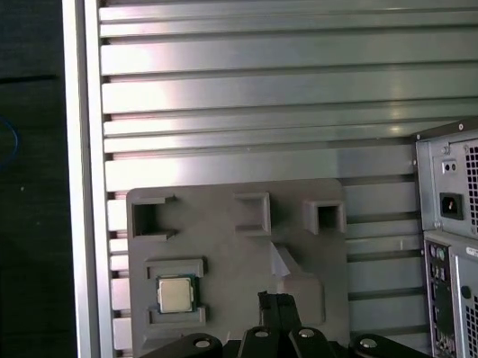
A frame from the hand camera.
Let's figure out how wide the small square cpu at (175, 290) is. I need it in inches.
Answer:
Around 1.4 inches across.
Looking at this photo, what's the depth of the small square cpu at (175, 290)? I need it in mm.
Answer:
It's roughly 341 millimetres from the lens.
